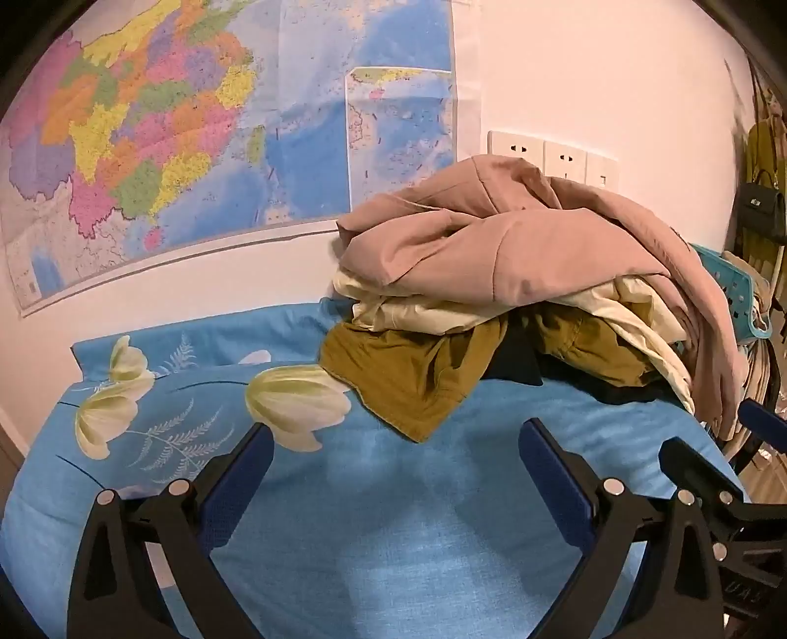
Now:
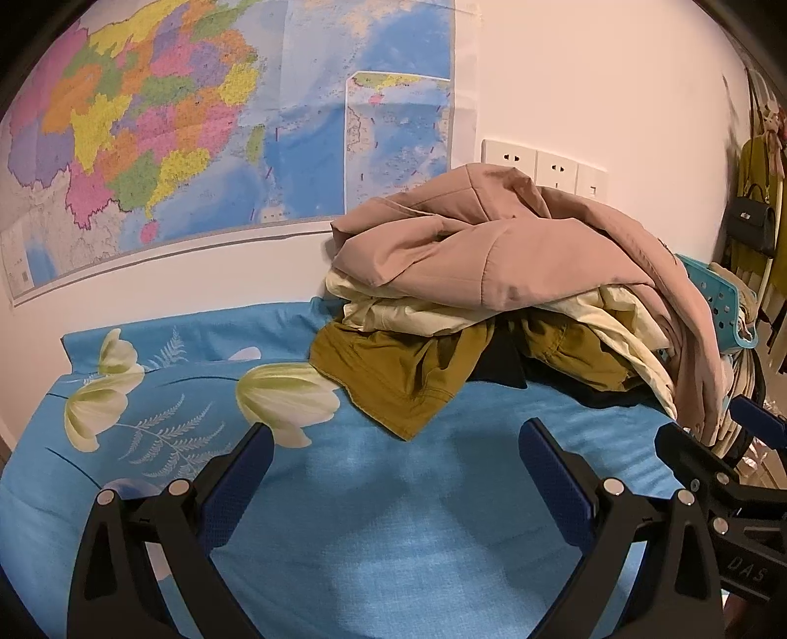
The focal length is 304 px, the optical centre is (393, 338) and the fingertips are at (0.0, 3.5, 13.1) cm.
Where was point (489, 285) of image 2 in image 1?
[501, 279]
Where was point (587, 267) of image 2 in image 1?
[601, 258]
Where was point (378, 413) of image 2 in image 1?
[389, 414]
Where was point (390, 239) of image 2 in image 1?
[397, 236]
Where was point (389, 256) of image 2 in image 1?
[396, 253]
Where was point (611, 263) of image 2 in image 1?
[625, 254]
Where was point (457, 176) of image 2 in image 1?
[464, 168]
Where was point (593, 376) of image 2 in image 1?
[610, 371]
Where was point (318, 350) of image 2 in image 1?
[328, 351]
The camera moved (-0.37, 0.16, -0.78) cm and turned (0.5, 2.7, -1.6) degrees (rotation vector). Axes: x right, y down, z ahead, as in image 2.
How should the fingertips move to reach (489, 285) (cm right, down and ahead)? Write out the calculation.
Match in image 1: (501, 279)
Lens distortion: small
Without the rotation = (501, 279) rotated by (-0.5, -2.7, 1.6) degrees = (486, 285)
Parallax in x = 486 - 489 = -3 px, too small to triangulate
Depth ≈ 23.2 cm
Right of the camera ≈ 7.7 cm
Down from the camera ≈ -4.2 cm
Offset = (right, down, depth) - fingertips = (7.7, -4.2, 23.2) - (0.0, 3.5, 13.1) = (7.7, -7.7, 10.1) cm
Between the fingers? no
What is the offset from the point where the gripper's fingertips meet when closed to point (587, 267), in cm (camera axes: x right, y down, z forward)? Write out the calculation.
Match in image 1: (601, 258)
Lens distortion: too large to triangulate
Depth ≈ 22.0 cm
Right of the camera ≈ 16.9 cm
Down from the camera ≈ -6.2 cm
Offset = (right, down, depth) - fingertips = (16.9, -6.2, 22.0) - (0.0, 3.5, 13.1) = (16.9, -9.7, 8.9) cm
Between the fingers? no
